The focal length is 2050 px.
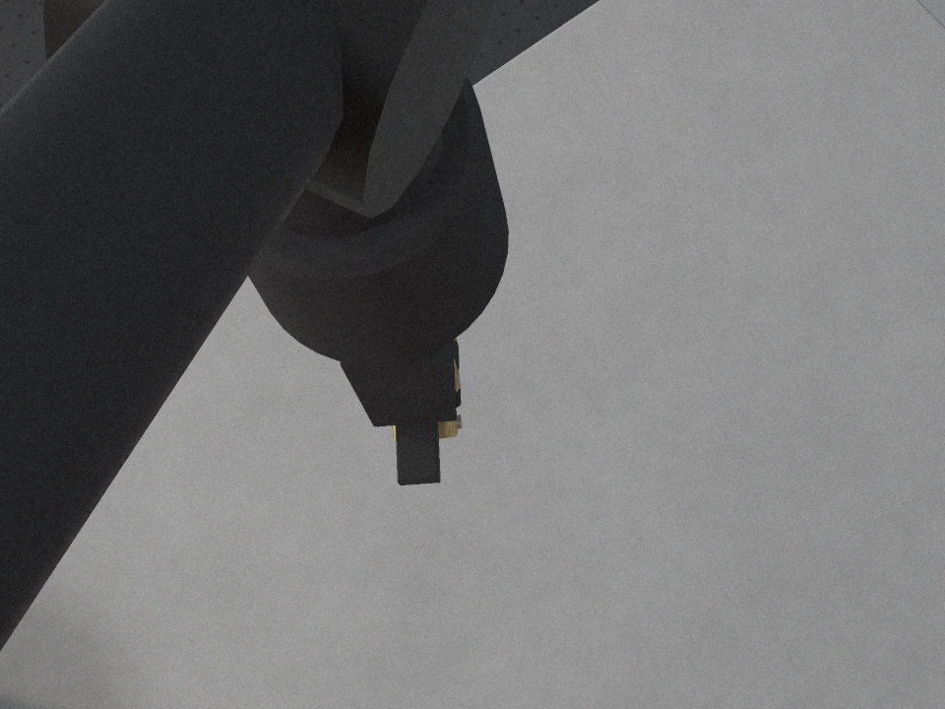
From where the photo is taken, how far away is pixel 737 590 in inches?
33.98

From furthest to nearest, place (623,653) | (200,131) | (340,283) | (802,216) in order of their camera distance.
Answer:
(802,216)
(623,653)
(340,283)
(200,131)

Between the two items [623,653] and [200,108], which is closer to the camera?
[200,108]

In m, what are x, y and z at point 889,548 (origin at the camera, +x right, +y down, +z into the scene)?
(0.177, 0.083, 0.873)

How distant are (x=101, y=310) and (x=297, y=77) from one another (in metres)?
0.085

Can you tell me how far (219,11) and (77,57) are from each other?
1.15 inches

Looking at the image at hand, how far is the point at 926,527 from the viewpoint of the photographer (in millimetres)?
877

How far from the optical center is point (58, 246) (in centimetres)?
31.5

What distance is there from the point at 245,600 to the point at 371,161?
0.471 metres

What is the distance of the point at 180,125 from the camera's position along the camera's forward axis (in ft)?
1.145

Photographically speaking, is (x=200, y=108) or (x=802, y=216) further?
(x=802, y=216)

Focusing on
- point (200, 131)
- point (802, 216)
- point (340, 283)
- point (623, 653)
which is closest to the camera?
point (200, 131)

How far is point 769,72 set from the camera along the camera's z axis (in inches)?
37.86

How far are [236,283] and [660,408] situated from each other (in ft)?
1.792

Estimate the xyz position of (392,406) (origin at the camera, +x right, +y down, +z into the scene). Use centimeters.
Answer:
(-2.3, 1.5, 59.5)

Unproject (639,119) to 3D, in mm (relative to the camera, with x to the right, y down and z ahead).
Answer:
(77, -108, 949)

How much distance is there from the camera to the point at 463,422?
888 millimetres

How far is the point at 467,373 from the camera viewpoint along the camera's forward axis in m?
0.897

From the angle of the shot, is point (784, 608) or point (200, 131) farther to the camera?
point (784, 608)

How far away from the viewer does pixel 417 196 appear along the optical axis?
0.493m

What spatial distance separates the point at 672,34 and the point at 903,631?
300 mm

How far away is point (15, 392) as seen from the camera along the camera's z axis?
292 millimetres

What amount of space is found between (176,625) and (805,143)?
0.360m
